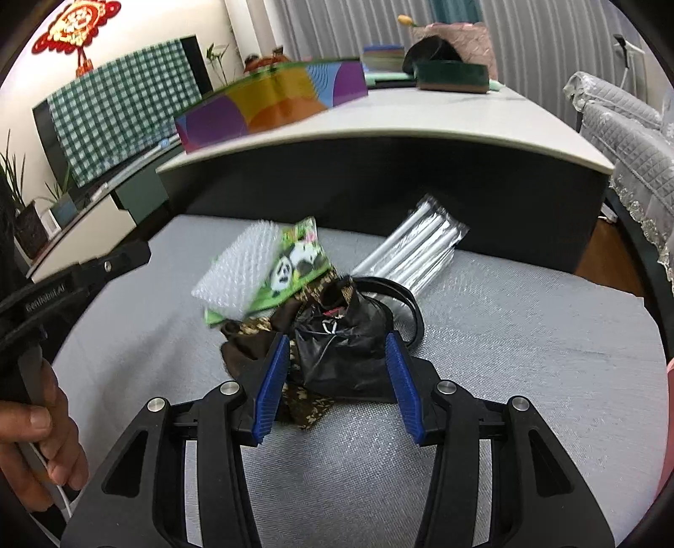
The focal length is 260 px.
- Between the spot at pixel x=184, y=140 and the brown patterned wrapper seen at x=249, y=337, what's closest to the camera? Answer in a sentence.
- Looking at the spot at pixel x=184, y=140 and the brown patterned wrapper seen at x=249, y=337, the camera sits closer to the brown patterned wrapper seen at x=249, y=337.
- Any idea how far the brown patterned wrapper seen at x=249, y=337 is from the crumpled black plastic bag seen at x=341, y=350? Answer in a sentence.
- Going straight from the brown patterned wrapper seen at x=249, y=337 to the crumpled black plastic bag seen at x=341, y=350 covers 5.2 centimetres.
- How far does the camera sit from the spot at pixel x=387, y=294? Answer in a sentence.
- The spot at pixel x=387, y=294 appears at a camera distance of 14.6 centimetres.
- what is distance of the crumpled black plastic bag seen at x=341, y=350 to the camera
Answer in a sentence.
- The crumpled black plastic bag seen at x=341, y=350 is at a depth of 12.0 centimetres.
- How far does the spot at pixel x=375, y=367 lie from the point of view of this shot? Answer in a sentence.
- The estimated depth of the spot at pixel x=375, y=367 from the camera is 12.2 centimetres.
